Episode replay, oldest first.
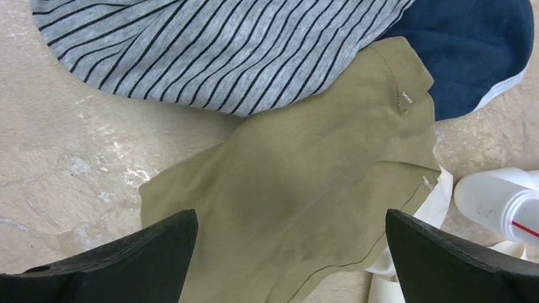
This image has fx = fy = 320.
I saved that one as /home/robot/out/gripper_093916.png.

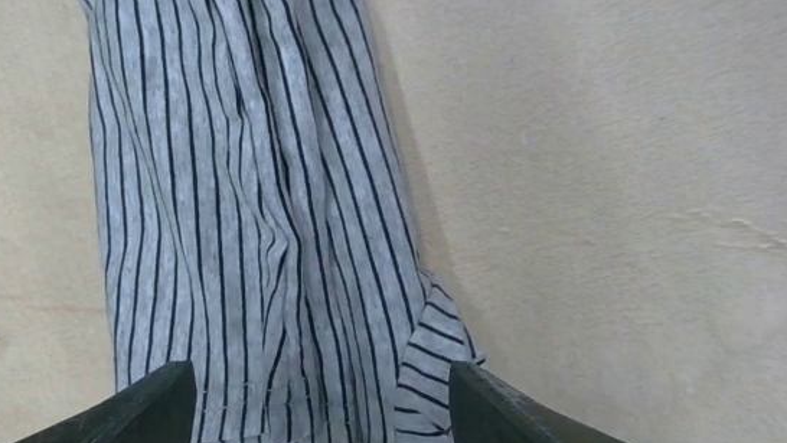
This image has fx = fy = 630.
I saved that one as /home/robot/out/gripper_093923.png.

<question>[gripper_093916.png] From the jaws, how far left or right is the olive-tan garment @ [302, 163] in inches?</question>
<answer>0.2 right</answer>
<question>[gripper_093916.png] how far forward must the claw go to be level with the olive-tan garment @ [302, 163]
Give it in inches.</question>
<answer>0.7</answer>
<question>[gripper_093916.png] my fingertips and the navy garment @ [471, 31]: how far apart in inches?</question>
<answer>5.9</answer>
